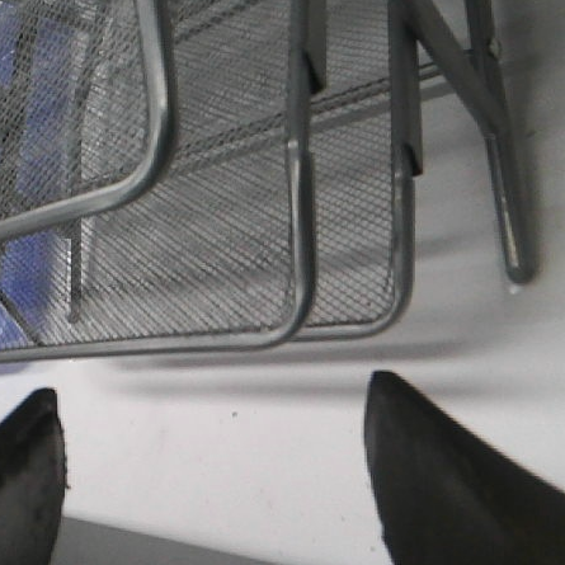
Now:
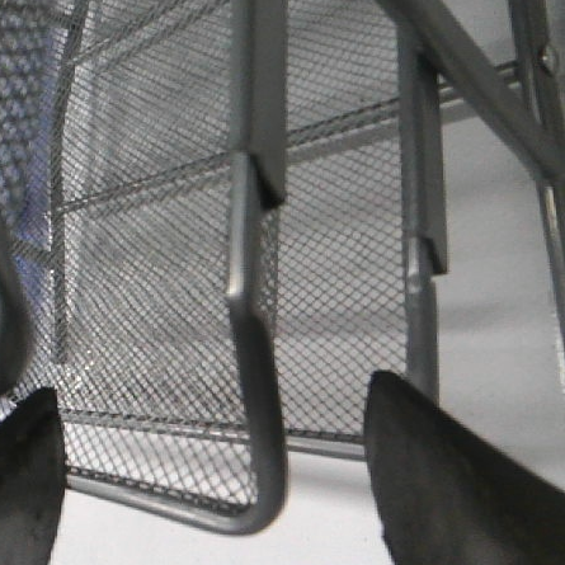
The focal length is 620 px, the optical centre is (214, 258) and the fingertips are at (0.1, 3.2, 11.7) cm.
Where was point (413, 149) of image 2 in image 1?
[399, 85]
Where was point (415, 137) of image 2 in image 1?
[401, 78]
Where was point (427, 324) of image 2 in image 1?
[407, 212]
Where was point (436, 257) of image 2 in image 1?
[415, 161]
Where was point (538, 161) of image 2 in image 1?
[486, 116]
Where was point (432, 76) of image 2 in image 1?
[413, 44]
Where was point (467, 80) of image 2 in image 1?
[438, 47]
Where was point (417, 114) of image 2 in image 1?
[402, 64]
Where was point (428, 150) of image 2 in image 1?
[410, 86]
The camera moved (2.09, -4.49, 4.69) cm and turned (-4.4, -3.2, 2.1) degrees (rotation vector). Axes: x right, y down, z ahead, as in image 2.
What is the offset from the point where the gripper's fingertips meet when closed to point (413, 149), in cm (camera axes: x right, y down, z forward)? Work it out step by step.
Match in image 1: (399, 85)
Lens distortion: small
Without the rotation = (399, 85) rotated by (4.4, 3.2, -2.1) degrees = (435, 21)
Shift in y = 21 − 149 = -128 px
Pixels from centre = 21 − 258 = -237 px
Depth = (focal length × move down − pixels from centre × move ahead) ÷ shift = (620 × (-4.49) − (-237) × 4.69) ÷ (-128) = (-2783.8 − (-1111.53)) ÷ (-128) = -1672.27 ÷ (-128) = 13.1 cm
Right of the camera = (x − centre x) × depth ÷ focal length = (413 − 214) × 13.1 ÷ 620 = 4.2 cm
Down from the camera = (y − centre y) × depth ÷ focal length = (149 − 258) × 13.1 ÷ 620 = -2.3 cm
From the fingertips = (right, down, depth) − fingertips = (4.2, -2.3, 13.1) − (0.1, 3.2, 11.7) = (4.1, -5.5, 1.4) cm
If I closed now, would that point be between the fingertips? no
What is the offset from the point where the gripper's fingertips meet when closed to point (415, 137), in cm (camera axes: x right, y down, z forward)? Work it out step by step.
Match in image 1: (401, 78)
Lens distortion: small
Without the rotation = (401, 78) rotated by (4.4, 3.2, -2.1) degrees = (437, 13)
Shift in y = 13 − 137 = -124 px
Pixels from centre = 13 − 258 = -245 px
Depth = (focal length × move down − pixels from centre × move ahead) ÷ shift = (620 × (-4.49) − (-245) × 4.69) ÷ (-124) = (-2783.8 − (-1149.05)) ÷ (-124) = -1634.75 ÷ (-124) = 13.2 cm
Right of the camera = (x − centre x) × depth ÷ focal length = (415 − 214) × 13.2 ÷ 620 = 4.3 cm
Down from the camera = (y − centre y) × depth ÷ focal length = (137 − 258) × 13.2 ÷ 620 = -2.6 cm
From the fingertips = (right, down, depth) − fingertips = (4.3, -2.6, 13.2) − (0.1, 3.2, 11.7) = (4.2, -5.8, 1.5) cm
If I closed now, would that point be between the fingertips? no
